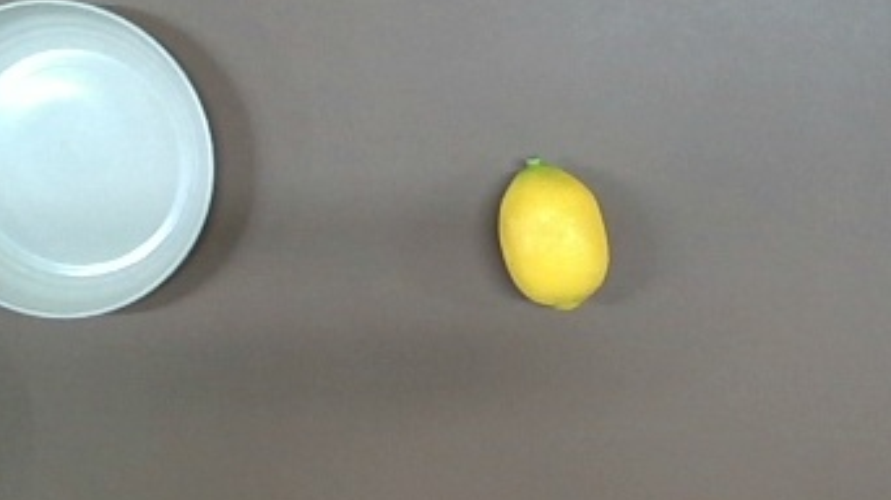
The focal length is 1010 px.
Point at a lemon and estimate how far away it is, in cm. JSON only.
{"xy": [553, 235], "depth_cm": 58.2}
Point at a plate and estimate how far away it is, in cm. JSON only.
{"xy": [56, 154], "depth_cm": 63.5}
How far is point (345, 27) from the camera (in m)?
0.630
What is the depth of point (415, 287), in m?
0.648
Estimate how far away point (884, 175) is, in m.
0.634
